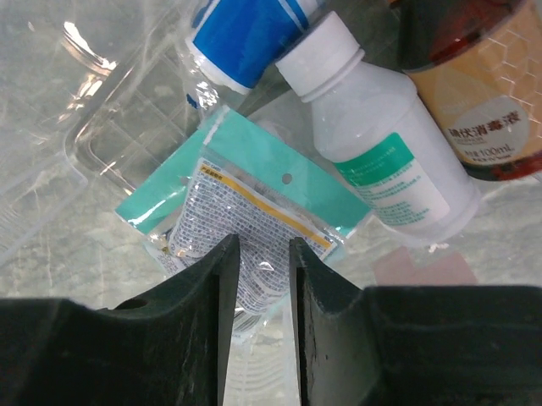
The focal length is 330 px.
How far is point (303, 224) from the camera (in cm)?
15.6
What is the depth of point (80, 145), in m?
0.174
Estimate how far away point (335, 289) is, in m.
0.082
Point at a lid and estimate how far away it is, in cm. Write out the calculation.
Position in the image: (330, 46)
Opposite edges: (284, 78), (349, 32)
Span in pixels = √((349 − 284)² + (78 − 32)²) = 80 px
True span ≈ 2.9 cm
Depth = focal length × true span / span in pixels = 330 × 2.9 / 80 = 12.0 cm
